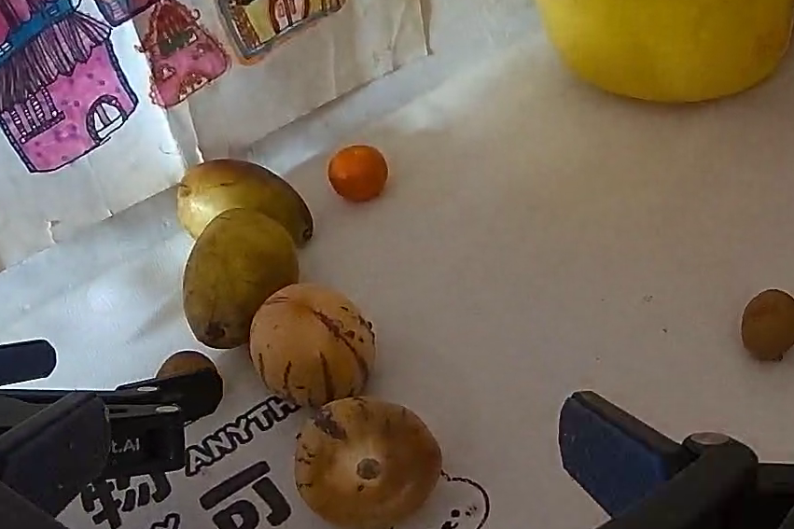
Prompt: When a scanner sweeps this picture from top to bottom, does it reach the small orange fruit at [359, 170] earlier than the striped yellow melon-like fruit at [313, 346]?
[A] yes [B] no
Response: [A]

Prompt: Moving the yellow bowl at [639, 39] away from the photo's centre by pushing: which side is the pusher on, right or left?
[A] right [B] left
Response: [B]

